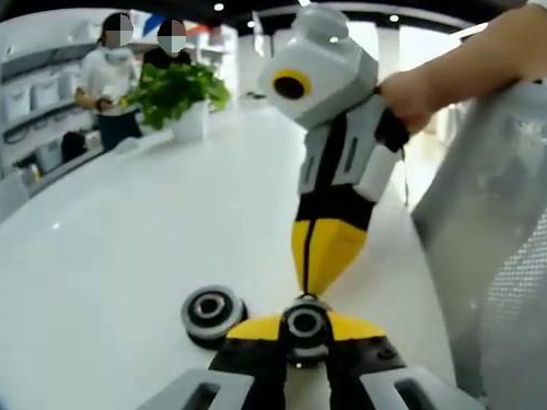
Give me the depth of the surface at x=421, y=172.
[A] 223.6 cm
[B] 818.0 cm
[C] 427.6 cm
=> A
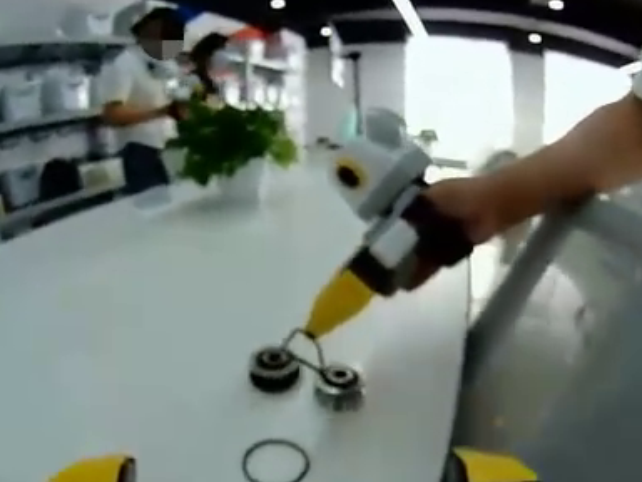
Give me the depth of the surface at x=418, y=30.
[A] 1177.8 cm
[B] 713.0 cm
[C] 431.6 cm
[D] 261.3 cm
=> C
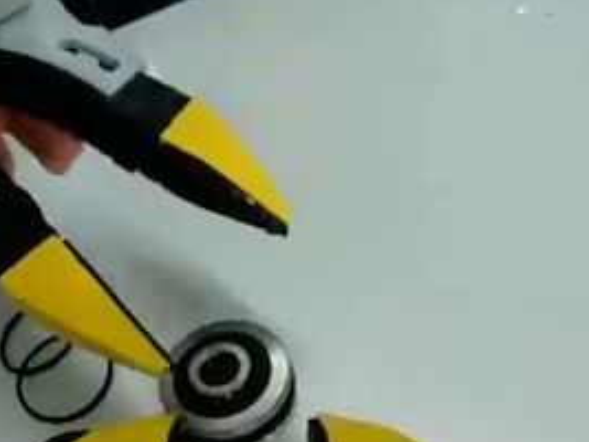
Give me the depth of the surface at x=234, y=34.
[A] 103.5 cm
[B] 29.1 cm
[C] 44.4 cm
[D] 67.8 cm
=> C
